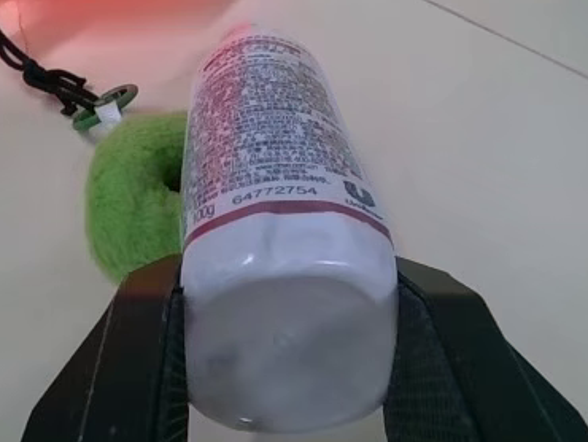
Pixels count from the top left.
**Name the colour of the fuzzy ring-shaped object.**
Bright green

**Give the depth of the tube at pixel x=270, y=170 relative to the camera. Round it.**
9 cm

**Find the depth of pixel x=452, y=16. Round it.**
29 cm

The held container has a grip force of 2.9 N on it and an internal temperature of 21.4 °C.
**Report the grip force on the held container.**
The grip force on the held container is 2.9 N.

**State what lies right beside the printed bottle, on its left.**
A fuzzy plush ring lies just to the left of the bottle.

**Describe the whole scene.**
A white bottle or tube covered in small printed text is held between two dark gripper fingers above a pale surface. A green fuzzy ring lies beside it, with a small green ring and a black cord near the upper left. A reddish glow shows along the top of the view.

